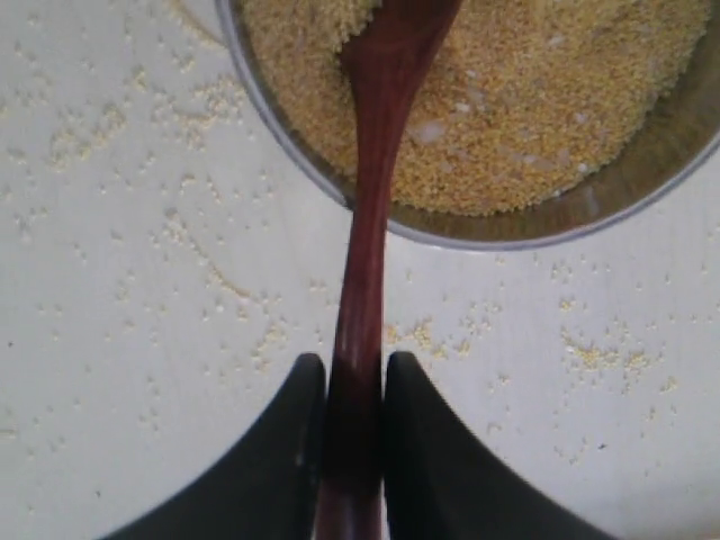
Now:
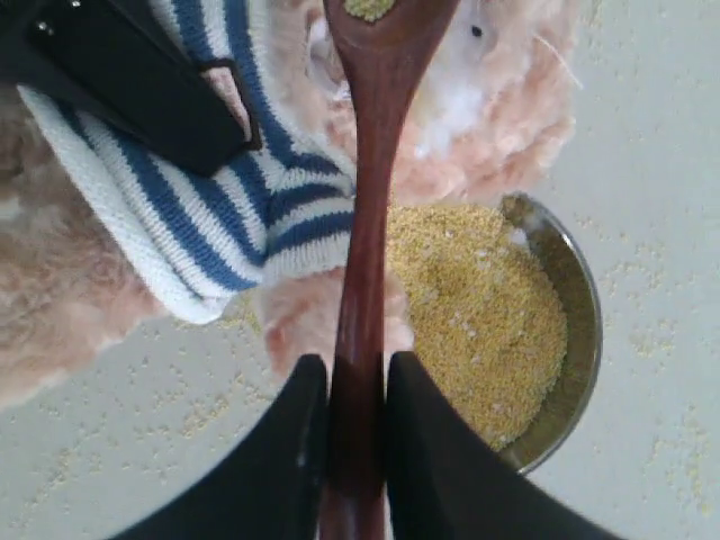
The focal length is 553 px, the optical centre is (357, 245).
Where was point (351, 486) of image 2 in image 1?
moved
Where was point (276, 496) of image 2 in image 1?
on the gripper
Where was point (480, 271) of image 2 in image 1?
out of view
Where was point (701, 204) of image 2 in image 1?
out of view
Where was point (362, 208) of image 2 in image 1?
moved
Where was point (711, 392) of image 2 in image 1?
out of view
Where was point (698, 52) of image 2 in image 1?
out of view
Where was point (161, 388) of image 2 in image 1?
out of view
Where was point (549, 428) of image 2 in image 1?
[667, 148]
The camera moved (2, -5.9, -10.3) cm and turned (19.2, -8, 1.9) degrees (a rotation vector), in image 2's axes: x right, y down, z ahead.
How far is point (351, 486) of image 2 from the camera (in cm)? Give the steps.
Match in image 1: it moved, so can't triangulate
Depth by eye ~ 9.7 cm
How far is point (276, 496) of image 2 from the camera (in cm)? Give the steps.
Match in image 1: it moves with the camera, so can't triangulate
Depth by eye ~ 6.7 cm
